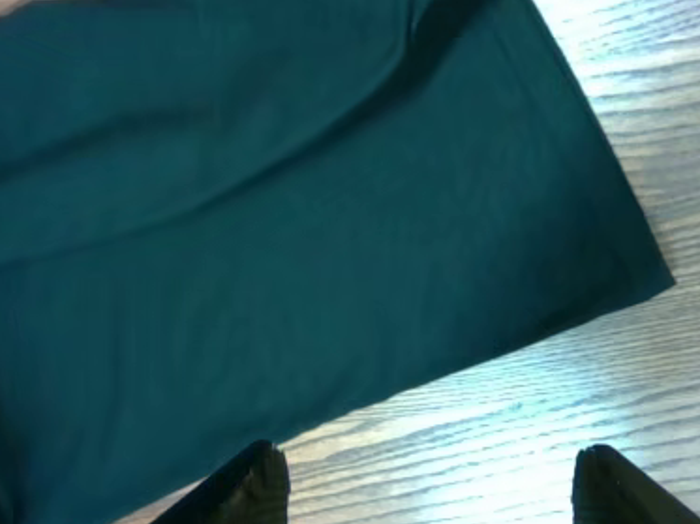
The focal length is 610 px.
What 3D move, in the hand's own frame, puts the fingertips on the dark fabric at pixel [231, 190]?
4.2 inches to the left, 1.4 inches down, 9.4 inches forward

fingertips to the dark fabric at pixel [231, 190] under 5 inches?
no

